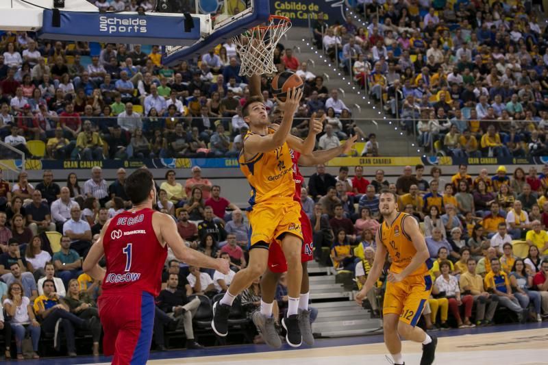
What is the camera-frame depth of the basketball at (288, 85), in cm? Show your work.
Edges: (274, 96), (300, 76)
True span across the view ~ 30.7 cm
Span in the image = sqrt((300 - 274)**2 + (96 - 76)**2) = 33 px
Focal length ~ 820 px
Distance = focal length * true span / span in the image = 820 * 30.7 / 33 = 762.8 cm
